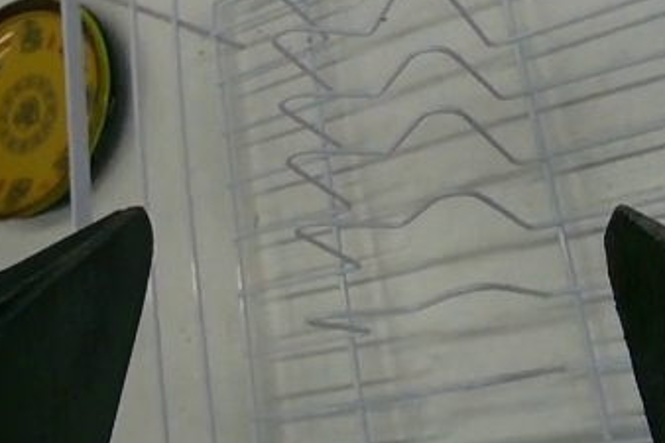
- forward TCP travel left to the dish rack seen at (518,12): 205 mm
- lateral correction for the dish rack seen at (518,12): right 70 mm
